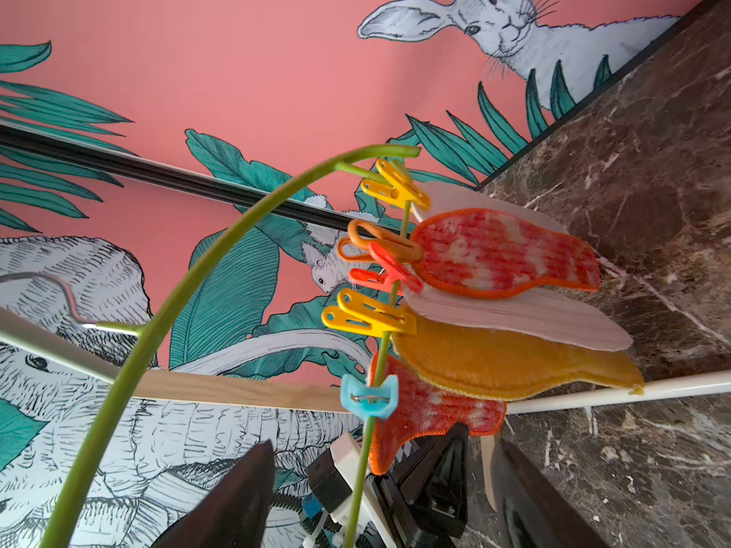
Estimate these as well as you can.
- camera depth of the point at (236,402) (centimeters): 34.1
- the point at (699,95) compared to the point at (149,296), nearer: point at (699,95)
- the point at (144,77) camera distance (centimeters): 51.1
